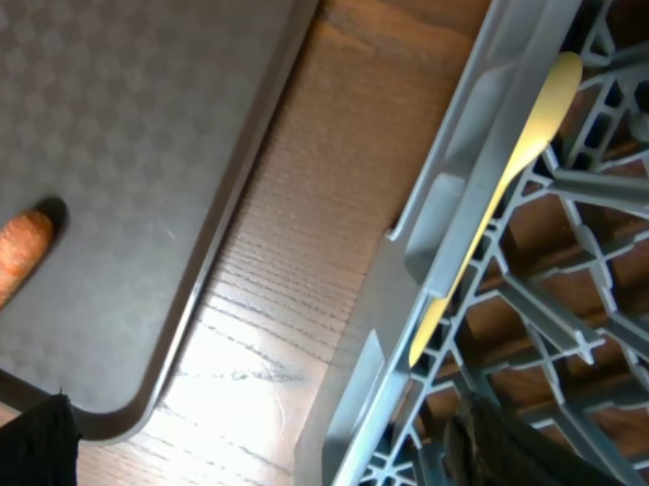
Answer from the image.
Question: In this wrist-cam shot, is the grey rack located at column 399, row 462 on the left or the right side of the fingers?
[a] right [b] left
Answer: a

Question: How far off is the orange carrot located at column 23, row 240 from the hand's fingertips?
[a] 87.0 centimeters [b] 44.1 centimeters [c] 22.4 centimeters
Answer: c

Question: how far do I still have to push forward to be even with the grey rack located at column 399, row 462
[a] 12.7 centimeters [b] 6.1 centimeters
Answer: a

